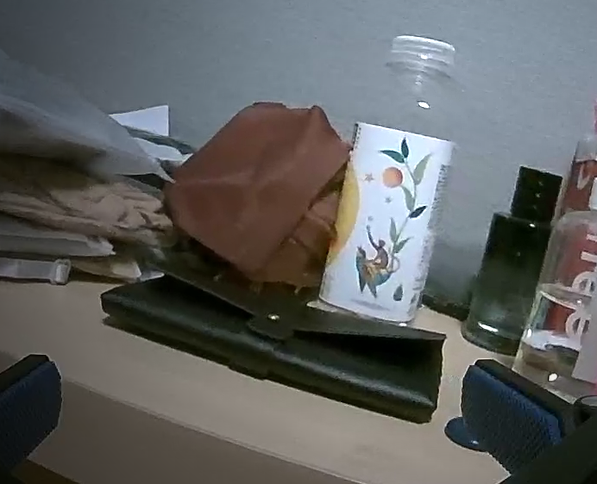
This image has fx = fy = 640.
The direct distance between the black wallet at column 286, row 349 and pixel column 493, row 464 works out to 10.4 cm.
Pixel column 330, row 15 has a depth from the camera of 59.5 cm.
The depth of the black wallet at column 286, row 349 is 28.5 cm.
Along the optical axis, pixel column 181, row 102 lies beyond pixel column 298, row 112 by 22.5 cm.
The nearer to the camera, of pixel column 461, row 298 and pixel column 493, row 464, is pixel column 493, row 464.
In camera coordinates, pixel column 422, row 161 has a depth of 35.6 cm.
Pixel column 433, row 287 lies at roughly 50.2 cm from the camera.
